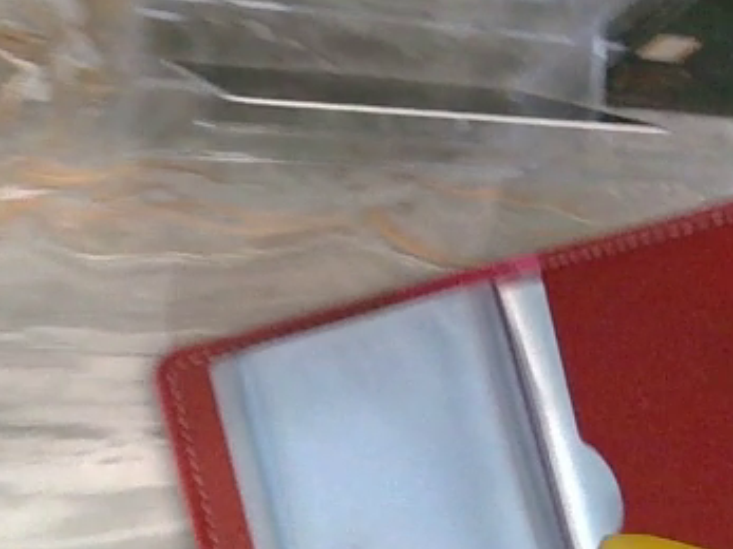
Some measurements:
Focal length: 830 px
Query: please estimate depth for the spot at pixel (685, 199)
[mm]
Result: roughly 232 mm
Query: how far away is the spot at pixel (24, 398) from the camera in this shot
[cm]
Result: roughly 15.6 cm
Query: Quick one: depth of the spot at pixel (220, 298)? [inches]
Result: roughly 6.9 in
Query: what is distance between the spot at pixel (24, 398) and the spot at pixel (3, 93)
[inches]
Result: roughly 2.4 in
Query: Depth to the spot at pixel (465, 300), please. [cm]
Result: roughly 20.1 cm
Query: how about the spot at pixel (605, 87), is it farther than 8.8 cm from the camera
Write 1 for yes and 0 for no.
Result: 1
